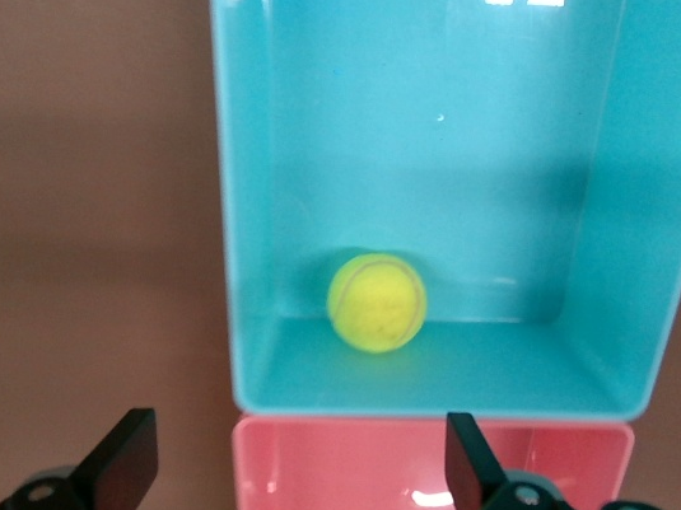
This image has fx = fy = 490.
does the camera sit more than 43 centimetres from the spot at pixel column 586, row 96 No.
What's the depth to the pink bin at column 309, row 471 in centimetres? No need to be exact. It's 42 centimetres away.
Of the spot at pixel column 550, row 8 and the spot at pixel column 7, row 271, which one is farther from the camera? The farther one is the spot at pixel column 7, row 271.
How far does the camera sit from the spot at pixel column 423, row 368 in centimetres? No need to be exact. Somewhere near 32 centimetres.
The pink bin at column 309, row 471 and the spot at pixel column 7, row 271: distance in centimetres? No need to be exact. It comes to 29 centimetres.
